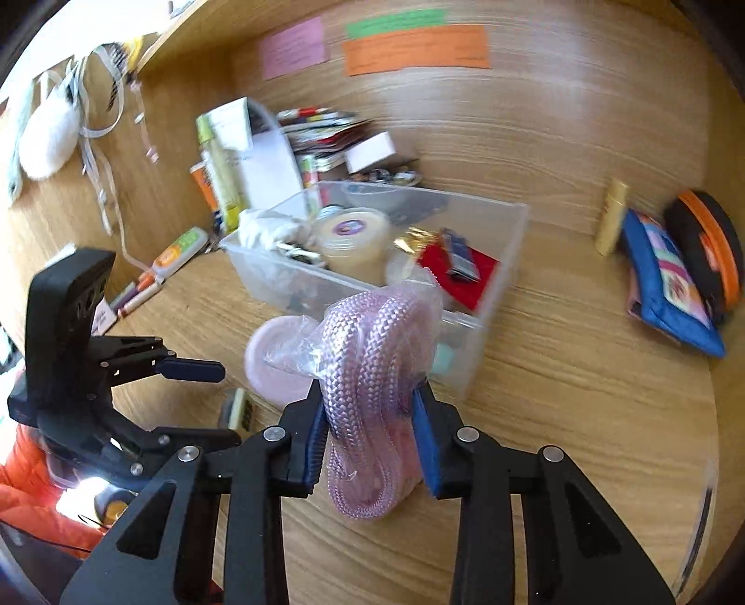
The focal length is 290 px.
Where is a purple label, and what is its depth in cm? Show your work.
Location: (355, 225)
Edges: (334, 230), (365, 224)
Apparent span = sqrt((365 - 334)**2 + (230 - 224)**2) = 32 px
True span ~ 2.9 cm
Distance = focal length * true span / apparent span = 290 * 2.9 / 32 = 26.3 cm
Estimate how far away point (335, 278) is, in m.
0.183
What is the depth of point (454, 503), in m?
0.136
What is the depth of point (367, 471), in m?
0.106
